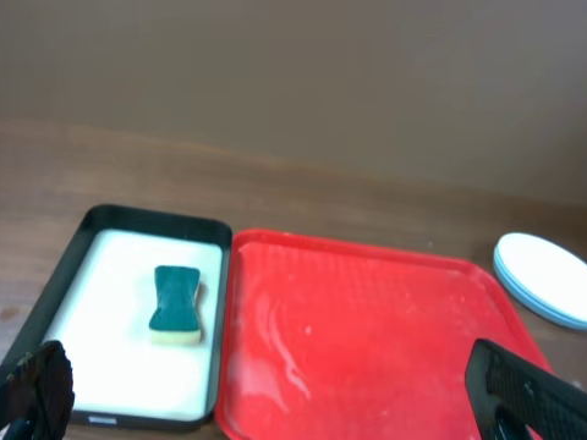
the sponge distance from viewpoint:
431 mm
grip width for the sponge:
44 mm
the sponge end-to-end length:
92 mm
